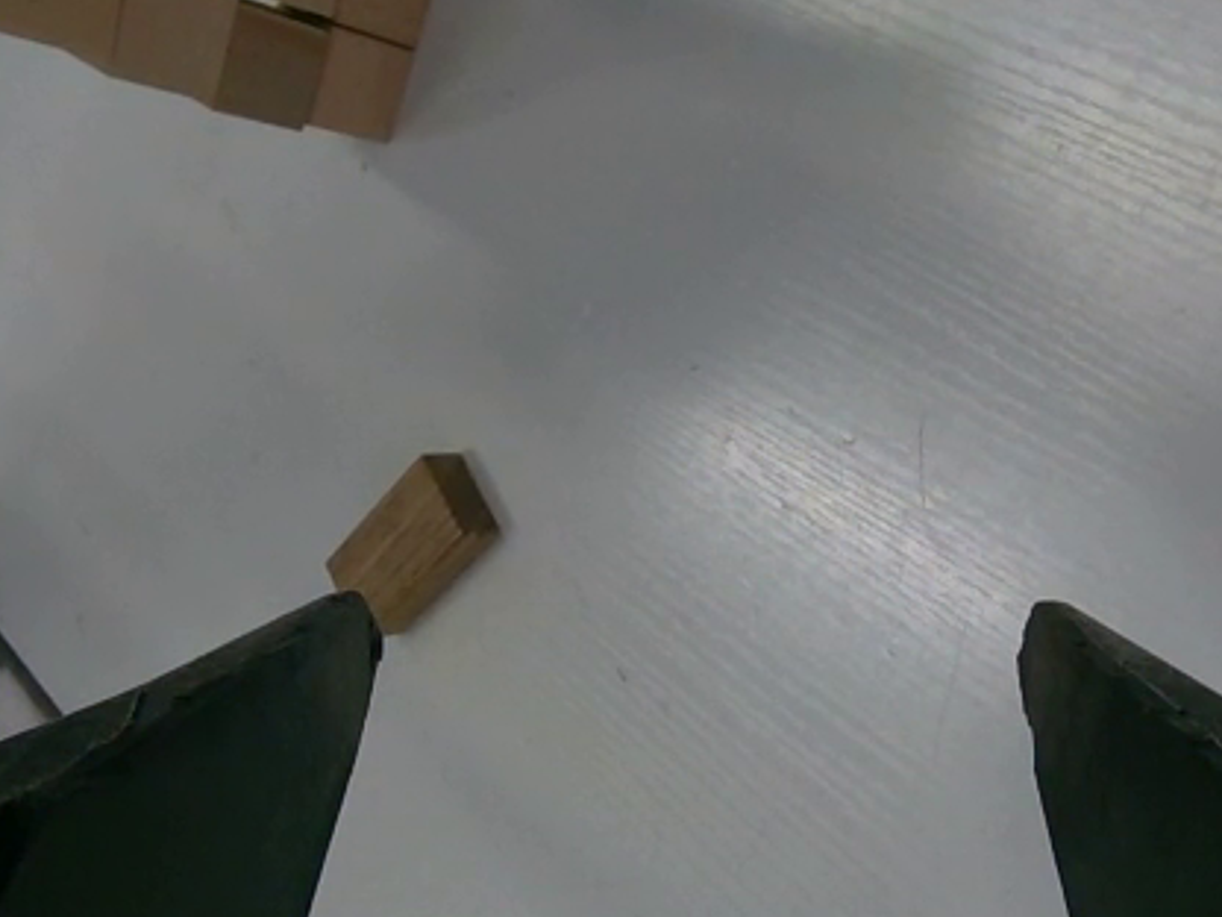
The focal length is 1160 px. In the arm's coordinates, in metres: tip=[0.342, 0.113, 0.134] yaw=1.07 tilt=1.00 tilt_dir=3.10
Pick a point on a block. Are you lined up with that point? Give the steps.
Block: at (433, 527)
Spot straight below the gripper: (1033, 554)
Gap right in the image ≈ -0.174 m
Gap up in the image ≈ -0.001 m
Image right, in the arm's axes = (cos(yaw), sin(yaw)) = (cos(1.07), sin(1.07)) = (0.480, 0.877)
Image up, in the arm's axes = (-sin(yaw), cos(yaw)) = (-0.877, 0.480)
Move = gap right · image right + gap up · image up = -0.174 · (0.480, 0.877) + (-0.001) · (-0.877, 0.480) = (-0.083, -0.153) m
Goal = tip + move = (0.342, 0.113) + (-0.083, -0.153) = (0.259, -0.040) m
Length of the move = √((-0.083)² + (-0.153)²) = 0.174 m
Lined up (within 0.02 m)? 0.174 ≥ 0.02, so no
